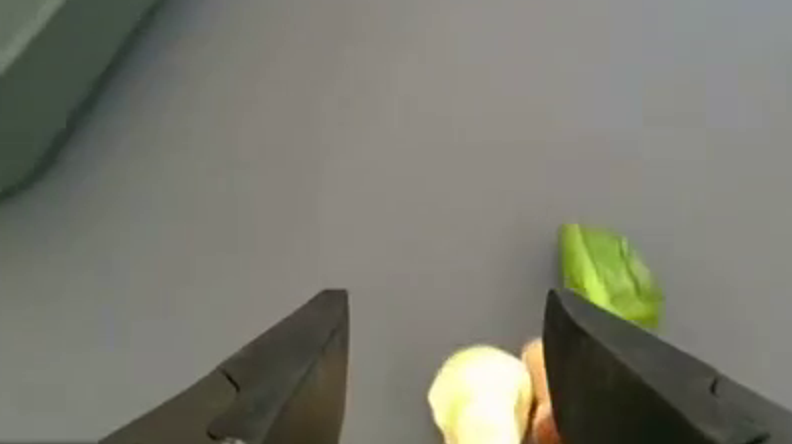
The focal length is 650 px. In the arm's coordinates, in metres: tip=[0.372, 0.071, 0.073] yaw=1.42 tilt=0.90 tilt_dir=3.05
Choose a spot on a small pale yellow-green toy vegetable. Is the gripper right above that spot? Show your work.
Small pale yellow-green toy vegetable: at (481, 389)
Going straight down, the gripper lands at: (453, 414)
Gap right in the picture ≈ 0.007 m
Gap up in the picture ≈ 0.006 m
Picture right, in the arm's axes = (cos(yaw), sin(yaw)) = (cos(1.42), sin(1.42)) = (0.150, 0.989)
Picture up, in the arm's axes = (-sin(yaw), cos(yaw)) = (-0.989, 0.150)
Move = gap right × picture right + gap up × picture up = 0.007 × (0.150, 0.989) + 0.006 × (-0.989, 0.150) = (-0.005, 0.008) m
Goal = tip + move = (0.372, 0.071) + (-0.005, 0.008) = (0.367, 0.079) m
Length of the move = √((-0.005)² + 0.008²) = 0.009 m
Lined up (within 0.02 m)? 0.009 < 0.02, so yes
